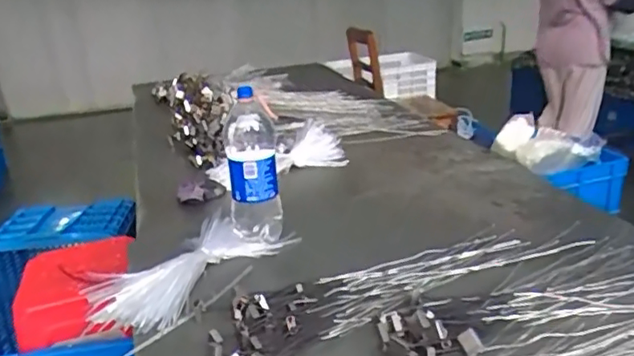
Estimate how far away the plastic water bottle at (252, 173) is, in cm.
123.6
